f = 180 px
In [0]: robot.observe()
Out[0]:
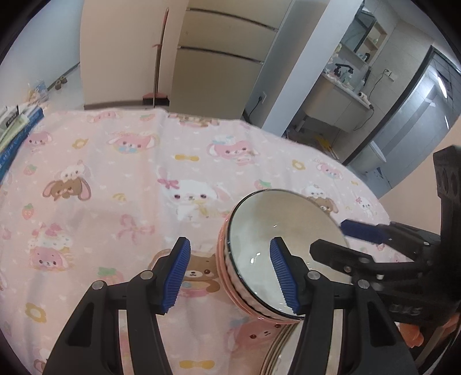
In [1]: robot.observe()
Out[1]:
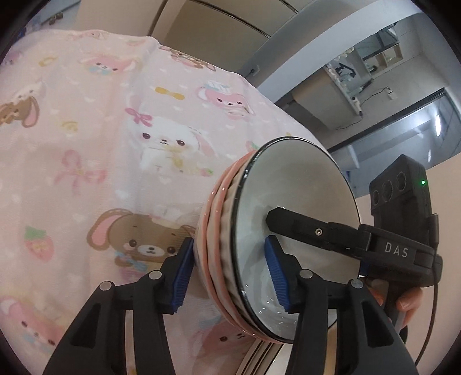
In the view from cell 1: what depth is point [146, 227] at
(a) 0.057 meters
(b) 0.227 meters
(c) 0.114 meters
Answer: c
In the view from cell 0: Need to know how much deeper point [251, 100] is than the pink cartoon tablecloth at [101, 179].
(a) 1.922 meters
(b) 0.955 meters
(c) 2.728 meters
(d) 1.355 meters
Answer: d
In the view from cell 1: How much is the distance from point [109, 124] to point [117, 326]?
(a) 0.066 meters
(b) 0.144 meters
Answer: b
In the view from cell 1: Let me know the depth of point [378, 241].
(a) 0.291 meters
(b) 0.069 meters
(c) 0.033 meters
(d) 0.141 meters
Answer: b
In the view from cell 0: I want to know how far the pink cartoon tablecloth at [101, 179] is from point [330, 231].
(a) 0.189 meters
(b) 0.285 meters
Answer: b
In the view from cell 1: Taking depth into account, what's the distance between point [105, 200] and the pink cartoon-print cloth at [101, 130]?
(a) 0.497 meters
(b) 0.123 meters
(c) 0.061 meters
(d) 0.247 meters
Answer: c
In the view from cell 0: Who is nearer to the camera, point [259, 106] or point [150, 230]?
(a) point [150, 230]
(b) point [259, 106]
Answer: a
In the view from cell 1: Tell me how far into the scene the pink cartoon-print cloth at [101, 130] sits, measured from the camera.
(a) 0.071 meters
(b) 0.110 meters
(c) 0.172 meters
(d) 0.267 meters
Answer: b
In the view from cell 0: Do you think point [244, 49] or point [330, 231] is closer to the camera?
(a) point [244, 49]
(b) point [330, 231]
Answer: b
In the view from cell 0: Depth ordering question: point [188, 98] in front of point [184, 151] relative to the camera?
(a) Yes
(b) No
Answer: b
